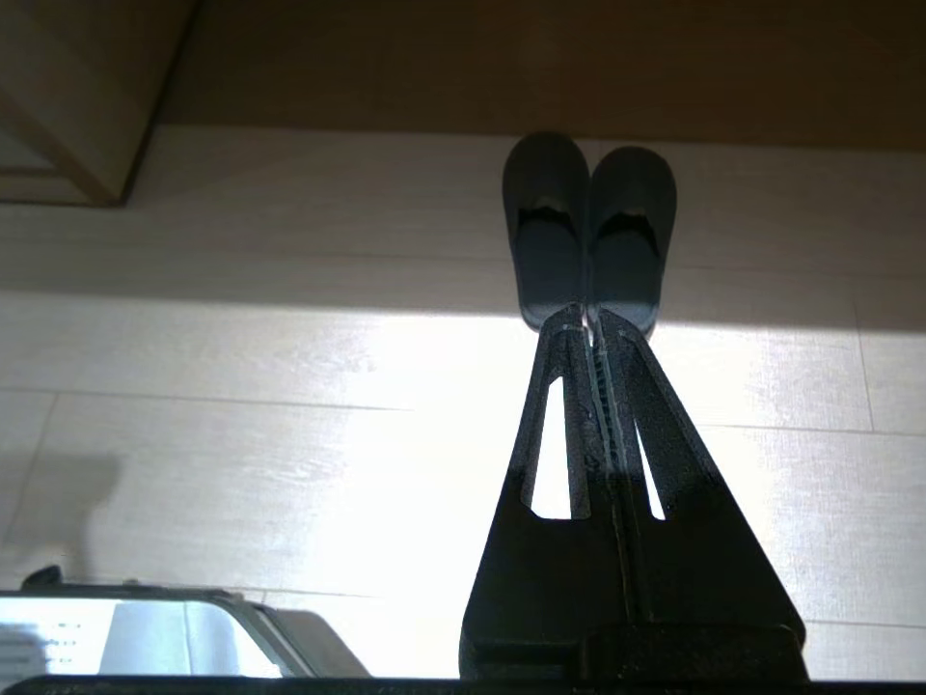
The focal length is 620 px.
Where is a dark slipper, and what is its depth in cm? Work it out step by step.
Location: (545, 181)
Edges: (508, 231), (582, 231)
Apparent size = 582 − 508 = 74 px
Physical size ≈ 9.0 cm
Depth = focal length × physical size ÷ apparent size = 620 × 9.0 ÷ 74 = 75.4 cm
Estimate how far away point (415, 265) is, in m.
0.764
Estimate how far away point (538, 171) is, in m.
0.764
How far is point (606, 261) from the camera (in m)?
0.735
